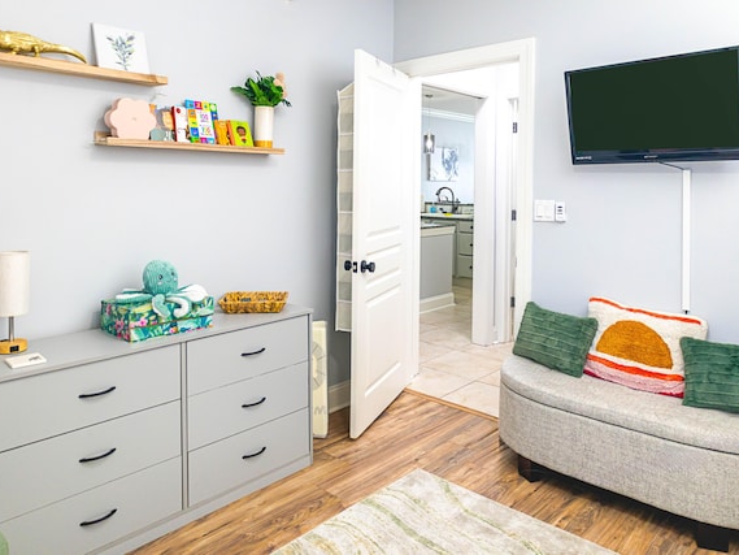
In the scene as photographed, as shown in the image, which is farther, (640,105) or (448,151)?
(448,151)

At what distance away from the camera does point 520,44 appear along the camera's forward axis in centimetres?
328

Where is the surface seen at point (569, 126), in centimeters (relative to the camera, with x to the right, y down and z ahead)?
(98, -74, 299)

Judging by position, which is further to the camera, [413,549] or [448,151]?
[448,151]

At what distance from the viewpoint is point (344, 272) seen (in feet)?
11.1

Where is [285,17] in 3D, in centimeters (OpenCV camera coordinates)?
(-45, -137, 319)

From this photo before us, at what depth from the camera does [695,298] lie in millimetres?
2795

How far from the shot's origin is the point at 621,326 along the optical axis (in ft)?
9.29

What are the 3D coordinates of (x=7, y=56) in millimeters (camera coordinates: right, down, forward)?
(-1263, -769, 2083)

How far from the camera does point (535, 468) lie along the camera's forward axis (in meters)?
2.87

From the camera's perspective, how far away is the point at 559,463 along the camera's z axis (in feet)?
8.82

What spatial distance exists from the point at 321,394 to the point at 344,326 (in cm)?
39

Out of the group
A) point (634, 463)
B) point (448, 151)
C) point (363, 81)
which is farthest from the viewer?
point (448, 151)

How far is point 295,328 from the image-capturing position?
9.27 feet

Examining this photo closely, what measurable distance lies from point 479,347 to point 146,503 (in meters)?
3.41

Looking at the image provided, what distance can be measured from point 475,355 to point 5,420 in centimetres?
365

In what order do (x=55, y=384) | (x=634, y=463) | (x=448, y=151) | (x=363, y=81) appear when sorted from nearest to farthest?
1. (x=55, y=384)
2. (x=634, y=463)
3. (x=363, y=81)
4. (x=448, y=151)

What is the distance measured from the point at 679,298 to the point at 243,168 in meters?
2.18

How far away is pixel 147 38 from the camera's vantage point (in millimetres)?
2592

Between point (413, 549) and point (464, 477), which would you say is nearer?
point (413, 549)

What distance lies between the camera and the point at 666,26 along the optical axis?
110 inches

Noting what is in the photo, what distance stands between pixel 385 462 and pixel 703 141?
2042mm

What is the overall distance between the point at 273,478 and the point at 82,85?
188 cm
